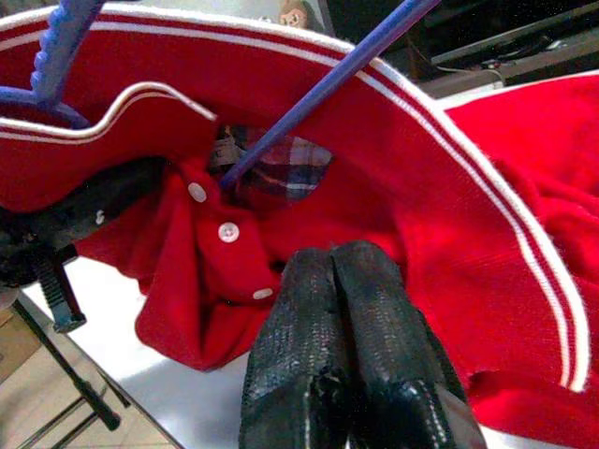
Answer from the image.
In this image, is the surface at (x=592, y=170) over 400 millimetres away from the camera? Write 1 for yes and 0 for no. Answer: 0
Estimate how far from the lens the surface at (x=391, y=322) is. (Unit: millimeters) A rough figure will do. Digits only. Answer: 63
How far would I have to move to get from the surface at (x=592, y=170) to the surface at (x=391, y=322) in a straight line (millimeters)? A rough figure will do. Digits only. Answer: 230
Say the depth of the surface at (x=175, y=147). (Unit: millimeters) A rough figure will do. Digits only. Answer: 177
